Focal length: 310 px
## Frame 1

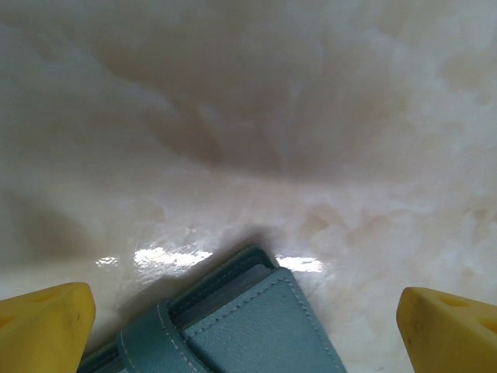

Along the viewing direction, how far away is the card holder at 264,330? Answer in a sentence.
It's about 4.6in away.

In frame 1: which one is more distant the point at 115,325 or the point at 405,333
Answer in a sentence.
The point at 115,325 sits farther back.

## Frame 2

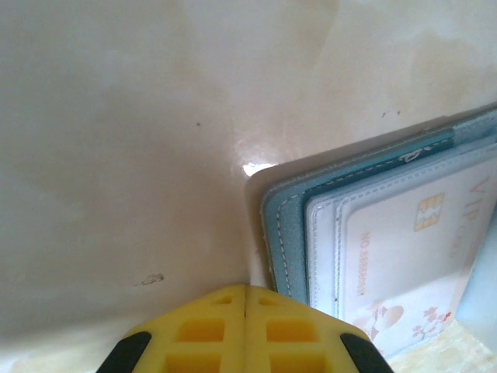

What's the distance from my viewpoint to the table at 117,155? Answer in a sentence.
The depth is 2.4in.

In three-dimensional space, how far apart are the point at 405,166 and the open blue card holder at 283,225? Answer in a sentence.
I'd say 1.4in.

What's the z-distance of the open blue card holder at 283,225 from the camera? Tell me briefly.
Estimated at 3.0in.

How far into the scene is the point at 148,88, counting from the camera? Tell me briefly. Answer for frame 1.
3.7in from the camera.

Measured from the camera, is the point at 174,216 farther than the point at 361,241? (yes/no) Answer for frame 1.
No

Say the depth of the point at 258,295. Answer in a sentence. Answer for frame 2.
The point at 258,295 sits about 3.3in away.

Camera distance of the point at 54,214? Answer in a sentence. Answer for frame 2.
Its depth is about 2.5in.

